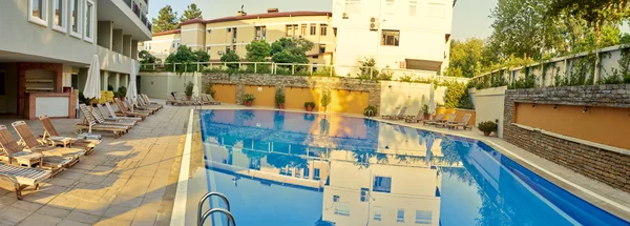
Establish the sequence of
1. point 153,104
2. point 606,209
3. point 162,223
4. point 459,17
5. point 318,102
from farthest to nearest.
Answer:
point 459,17, point 318,102, point 153,104, point 606,209, point 162,223

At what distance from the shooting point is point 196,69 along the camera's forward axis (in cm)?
3538

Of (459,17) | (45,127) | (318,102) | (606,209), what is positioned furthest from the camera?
(459,17)

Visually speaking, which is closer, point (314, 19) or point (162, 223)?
point (162, 223)

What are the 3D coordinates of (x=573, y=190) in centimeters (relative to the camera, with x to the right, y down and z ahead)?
(531, 159, 845)

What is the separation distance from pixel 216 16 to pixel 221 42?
9.25 m

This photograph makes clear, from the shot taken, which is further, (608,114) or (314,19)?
(314,19)

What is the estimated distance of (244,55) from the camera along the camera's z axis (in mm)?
50844

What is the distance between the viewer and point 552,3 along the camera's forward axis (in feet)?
35.1

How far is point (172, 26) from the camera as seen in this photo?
77750mm

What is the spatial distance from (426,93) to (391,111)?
2.82 metres

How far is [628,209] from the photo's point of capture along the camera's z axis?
6.92 m

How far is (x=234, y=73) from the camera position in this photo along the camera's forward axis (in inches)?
1321

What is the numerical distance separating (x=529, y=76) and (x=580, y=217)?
8602mm

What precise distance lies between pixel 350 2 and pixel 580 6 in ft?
80.2

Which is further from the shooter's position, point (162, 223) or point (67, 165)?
point (67, 165)

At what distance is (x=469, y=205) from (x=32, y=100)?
1440 cm

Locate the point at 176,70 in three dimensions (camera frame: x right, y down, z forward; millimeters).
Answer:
(-12229, -3720, 36469)

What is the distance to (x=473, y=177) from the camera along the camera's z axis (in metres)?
10.8

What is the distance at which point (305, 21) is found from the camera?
1900 inches

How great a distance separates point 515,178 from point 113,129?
10.8 m

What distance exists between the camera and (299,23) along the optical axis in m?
48.6

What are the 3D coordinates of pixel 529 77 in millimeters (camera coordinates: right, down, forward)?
(7680, -1277, 14727)
